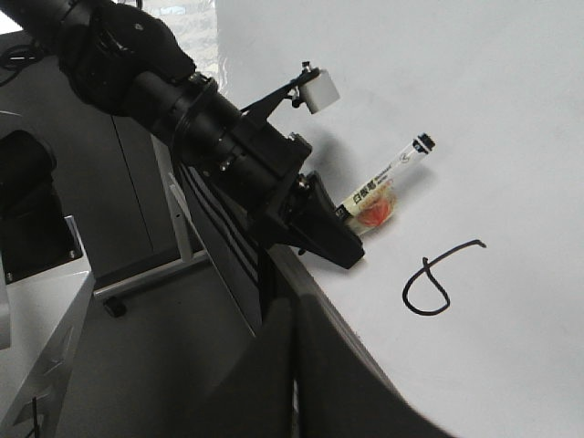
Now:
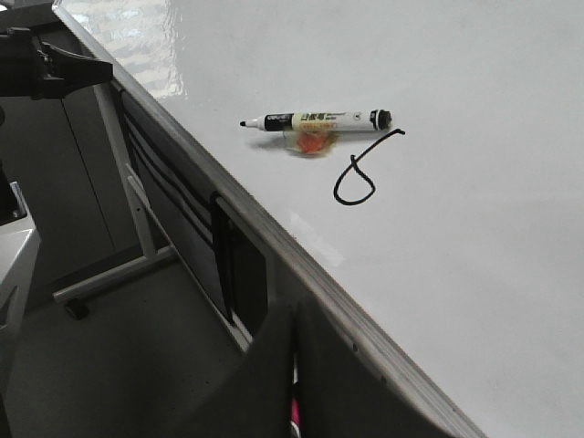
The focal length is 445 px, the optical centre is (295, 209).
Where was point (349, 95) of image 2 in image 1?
[423, 188]
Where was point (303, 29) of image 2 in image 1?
[375, 103]
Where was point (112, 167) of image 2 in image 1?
[156, 174]
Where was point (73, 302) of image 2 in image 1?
[111, 300]
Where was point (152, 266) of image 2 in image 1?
[188, 268]
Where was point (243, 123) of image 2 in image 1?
hidden
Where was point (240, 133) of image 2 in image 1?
hidden
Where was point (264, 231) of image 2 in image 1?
hidden
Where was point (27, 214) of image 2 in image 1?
[83, 253]
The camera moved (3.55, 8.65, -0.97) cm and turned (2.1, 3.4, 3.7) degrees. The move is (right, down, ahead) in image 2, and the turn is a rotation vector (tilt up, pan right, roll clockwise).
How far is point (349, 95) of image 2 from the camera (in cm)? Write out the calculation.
In image 1: (423, 188)
Lens distortion: small
Without the rotation = (423, 188) rotated by (-2.1, -3.4, -3.7) degrees = (394, 197)
Parallax in y = 197 − 95 = 102 px
Pixels from centre = 197 − 209 = -12 px
Depth = (focal length × move down − pixels from centre × move ahead) / parallax = (445 × 8.65 − (-12) × (-0.97)) / 102 = (3849.25 − 11.64) / 102 = 3837.61 / 102 = 37.6 cm
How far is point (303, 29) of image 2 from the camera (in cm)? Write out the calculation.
In image 1: (375, 103)
Lens distortion: small
Without the rotation = (375, 103) rotated by (-2.1, -3.4, -3.7) degrees = (341, 117)
Parallax in y = 117 − 29 = 88 px
Pixels from centre = 117 − 209 = -92 px
Depth = (focal length × move down − pixels from centre × move ahead) / parallax = (445 × 8.65 − (-92) × (-0.97)) / 88 = (3849.25 − 89.24) / 88 = 3760.01 / 88 = 42.7 cm
